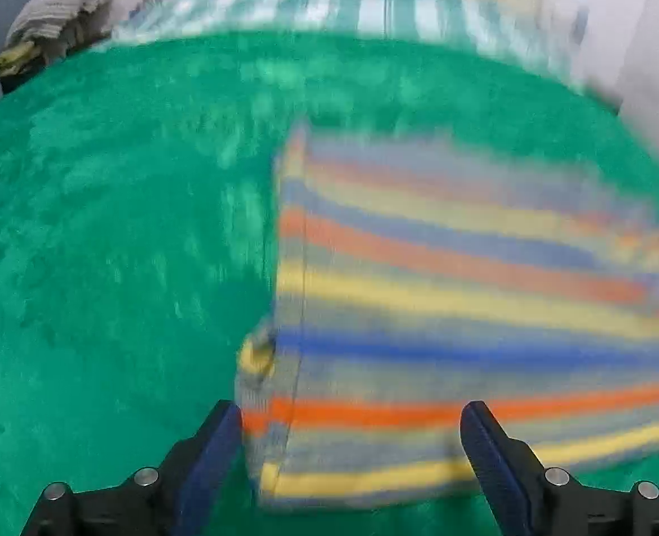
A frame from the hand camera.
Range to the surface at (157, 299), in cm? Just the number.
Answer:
16.0
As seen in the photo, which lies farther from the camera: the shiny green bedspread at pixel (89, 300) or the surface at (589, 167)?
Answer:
surface at (589, 167)
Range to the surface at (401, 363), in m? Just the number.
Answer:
0.139
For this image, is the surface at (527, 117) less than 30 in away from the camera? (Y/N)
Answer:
Y.
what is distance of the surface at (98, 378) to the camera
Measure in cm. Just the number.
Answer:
12.8
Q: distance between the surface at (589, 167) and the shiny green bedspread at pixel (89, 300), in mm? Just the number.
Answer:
499
